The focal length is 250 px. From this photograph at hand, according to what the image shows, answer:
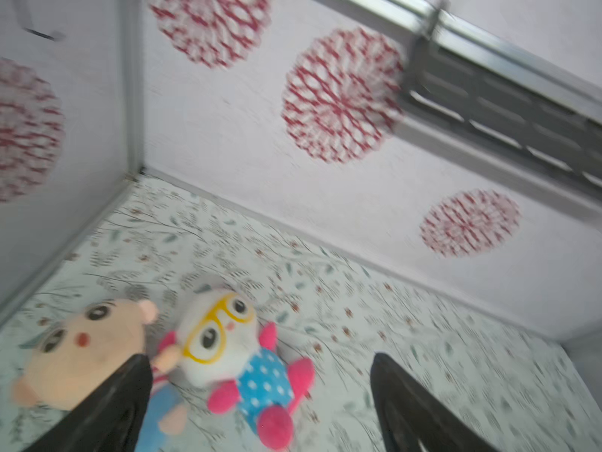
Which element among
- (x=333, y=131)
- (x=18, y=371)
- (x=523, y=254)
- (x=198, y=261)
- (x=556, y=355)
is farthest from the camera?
(x=556, y=355)

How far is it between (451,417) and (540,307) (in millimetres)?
828

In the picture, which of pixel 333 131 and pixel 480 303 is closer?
pixel 333 131

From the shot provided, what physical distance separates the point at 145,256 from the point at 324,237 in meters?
0.389

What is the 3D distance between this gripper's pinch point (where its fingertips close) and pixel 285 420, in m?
0.255

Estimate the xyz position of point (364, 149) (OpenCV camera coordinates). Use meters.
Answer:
(0.114, -0.134, 0.491)

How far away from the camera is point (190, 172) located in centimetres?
55.6

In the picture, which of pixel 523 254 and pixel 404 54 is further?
pixel 523 254

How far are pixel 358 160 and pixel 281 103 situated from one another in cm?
17.8

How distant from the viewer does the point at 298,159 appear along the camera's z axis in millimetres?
513

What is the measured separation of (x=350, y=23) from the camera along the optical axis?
37.2 cm

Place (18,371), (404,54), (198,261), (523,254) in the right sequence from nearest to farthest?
(18,371) → (404,54) → (198,261) → (523,254)

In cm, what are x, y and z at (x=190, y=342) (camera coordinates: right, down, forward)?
(-13.8, 13.5, 29.9)

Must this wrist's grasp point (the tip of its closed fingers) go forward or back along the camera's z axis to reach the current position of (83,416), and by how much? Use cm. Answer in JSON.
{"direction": "back", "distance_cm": 4.0}

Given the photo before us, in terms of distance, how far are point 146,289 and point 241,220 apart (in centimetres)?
23.4

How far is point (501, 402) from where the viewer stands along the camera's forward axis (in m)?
0.529

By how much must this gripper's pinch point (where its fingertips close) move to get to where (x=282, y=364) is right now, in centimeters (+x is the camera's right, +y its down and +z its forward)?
(-1.4, 12.6, 24.8)

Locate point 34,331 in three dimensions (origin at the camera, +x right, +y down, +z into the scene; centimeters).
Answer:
(-34.3, 12.8, 28.1)

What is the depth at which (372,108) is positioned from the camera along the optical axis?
444 millimetres

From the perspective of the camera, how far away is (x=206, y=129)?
19.24 inches

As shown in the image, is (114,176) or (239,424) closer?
(239,424)

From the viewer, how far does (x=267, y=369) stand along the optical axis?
0.318 meters

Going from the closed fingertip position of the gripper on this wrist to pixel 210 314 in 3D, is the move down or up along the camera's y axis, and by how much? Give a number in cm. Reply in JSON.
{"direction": "down", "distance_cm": 5.9}

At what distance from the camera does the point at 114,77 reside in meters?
0.395

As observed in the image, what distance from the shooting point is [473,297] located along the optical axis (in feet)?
2.283

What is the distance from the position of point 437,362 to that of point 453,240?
9.47 inches

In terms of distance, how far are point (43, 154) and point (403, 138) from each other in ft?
1.861
